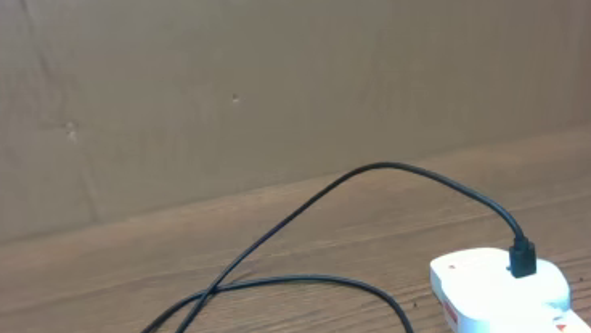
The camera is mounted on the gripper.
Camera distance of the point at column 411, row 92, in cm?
62.2 cm, roughly.

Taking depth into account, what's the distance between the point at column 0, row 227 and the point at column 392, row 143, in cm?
Straight line: 48.8 cm.

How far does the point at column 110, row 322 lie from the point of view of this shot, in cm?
Roughly 43.2 cm from the viewpoint.

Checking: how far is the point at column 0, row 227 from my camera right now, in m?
0.619 m or so.

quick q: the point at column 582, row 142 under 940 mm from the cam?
Yep

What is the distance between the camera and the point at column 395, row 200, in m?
Approximately 0.545 m.

